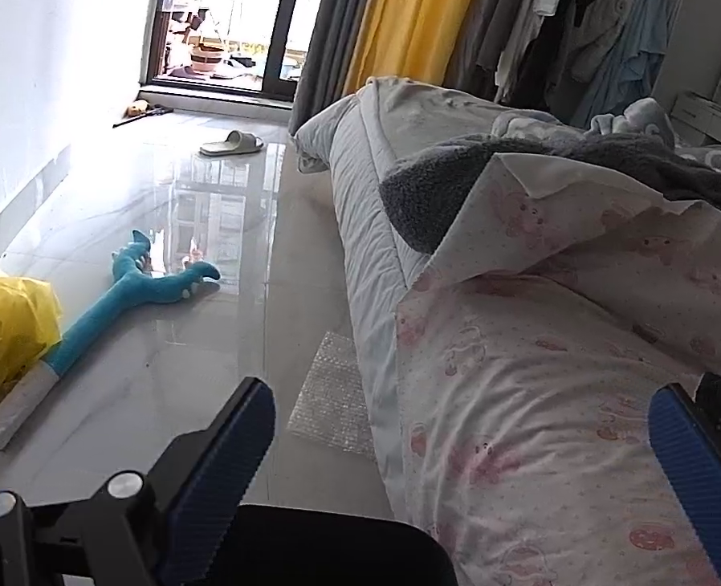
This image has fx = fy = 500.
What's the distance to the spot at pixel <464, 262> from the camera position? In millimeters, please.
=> 437 mm
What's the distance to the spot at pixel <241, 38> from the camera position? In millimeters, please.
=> 2548 mm
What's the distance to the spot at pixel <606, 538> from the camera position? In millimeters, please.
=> 249 mm
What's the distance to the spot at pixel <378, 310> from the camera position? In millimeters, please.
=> 625 mm
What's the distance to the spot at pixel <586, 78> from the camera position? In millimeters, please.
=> 1940 mm
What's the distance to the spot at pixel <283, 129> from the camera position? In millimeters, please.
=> 2043 mm
